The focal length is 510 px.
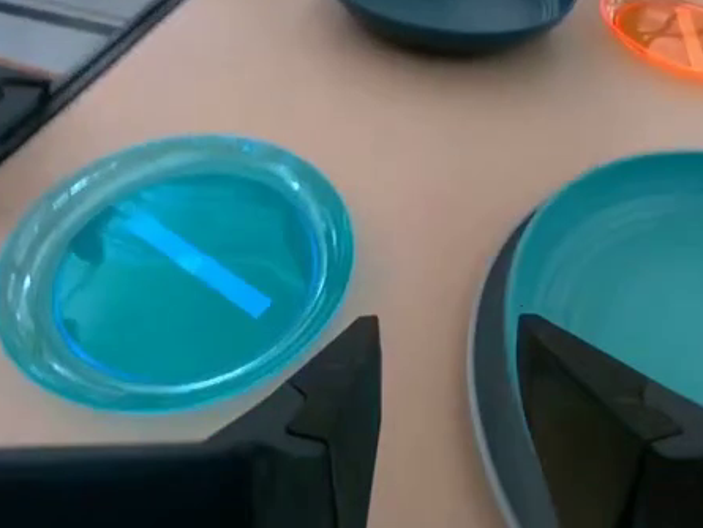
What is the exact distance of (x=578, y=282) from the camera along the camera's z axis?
23.2cm

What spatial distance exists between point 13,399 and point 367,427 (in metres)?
0.189

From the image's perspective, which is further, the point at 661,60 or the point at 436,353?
the point at 661,60

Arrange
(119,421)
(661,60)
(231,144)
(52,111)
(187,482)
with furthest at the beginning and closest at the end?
1. (661,60)
2. (52,111)
3. (231,144)
4. (119,421)
5. (187,482)

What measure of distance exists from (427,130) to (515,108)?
0.218 ft

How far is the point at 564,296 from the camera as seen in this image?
0.227m

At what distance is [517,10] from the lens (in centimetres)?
39.4

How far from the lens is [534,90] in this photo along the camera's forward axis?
34.4 cm

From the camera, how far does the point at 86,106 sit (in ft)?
1.078

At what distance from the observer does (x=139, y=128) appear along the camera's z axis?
1.035 ft

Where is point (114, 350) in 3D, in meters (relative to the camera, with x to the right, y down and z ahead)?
(-0.099, 0.036, 0.225)

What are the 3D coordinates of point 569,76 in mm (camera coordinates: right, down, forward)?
(157, -135, 355)

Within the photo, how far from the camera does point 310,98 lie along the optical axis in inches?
13.17

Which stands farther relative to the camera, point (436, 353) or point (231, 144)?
point (231, 144)

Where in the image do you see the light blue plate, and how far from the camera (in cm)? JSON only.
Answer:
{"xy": [176, 271], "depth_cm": 25.0}

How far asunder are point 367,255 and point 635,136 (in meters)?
0.201

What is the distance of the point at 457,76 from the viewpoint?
352 millimetres

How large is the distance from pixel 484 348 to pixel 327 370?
0.149 m
